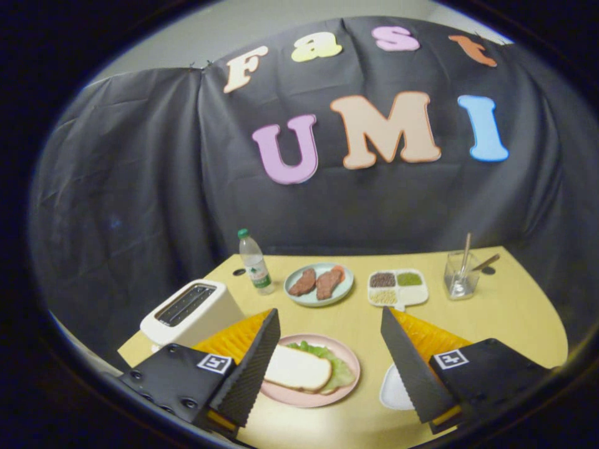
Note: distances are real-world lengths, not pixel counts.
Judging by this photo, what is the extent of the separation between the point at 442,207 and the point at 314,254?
0.559m

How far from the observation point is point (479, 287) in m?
0.353

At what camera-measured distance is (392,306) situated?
39.7 centimetres

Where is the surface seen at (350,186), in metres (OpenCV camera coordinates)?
(0.174, -0.151, 0.678)

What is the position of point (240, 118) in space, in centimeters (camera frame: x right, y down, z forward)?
(-27.0, -51.1, 73.7)

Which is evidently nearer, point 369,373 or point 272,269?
point 369,373

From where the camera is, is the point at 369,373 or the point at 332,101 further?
the point at 332,101

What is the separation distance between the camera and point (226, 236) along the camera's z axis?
40.27 inches

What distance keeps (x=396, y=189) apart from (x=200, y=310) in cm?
66.2

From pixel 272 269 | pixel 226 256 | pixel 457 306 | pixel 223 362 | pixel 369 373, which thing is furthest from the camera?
pixel 226 256

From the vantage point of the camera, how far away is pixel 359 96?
1.694ft

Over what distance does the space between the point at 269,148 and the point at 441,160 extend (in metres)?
0.619

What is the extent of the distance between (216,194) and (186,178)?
0.616 feet

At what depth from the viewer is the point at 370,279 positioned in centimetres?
53.1

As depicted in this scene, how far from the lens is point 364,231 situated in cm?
73.4

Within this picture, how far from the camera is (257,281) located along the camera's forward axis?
0.572 m

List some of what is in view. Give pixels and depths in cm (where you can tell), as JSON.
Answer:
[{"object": "small white tray", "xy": [395, 391]}, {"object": "pink plate", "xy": [309, 400]}, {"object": "glass", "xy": [463, 277]}, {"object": "yellow table", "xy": [509, 312]}, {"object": "water bottle", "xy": [254, 262]}, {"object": "white toaster", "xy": [189, 312], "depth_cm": 30.9}]

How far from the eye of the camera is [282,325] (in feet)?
1.432
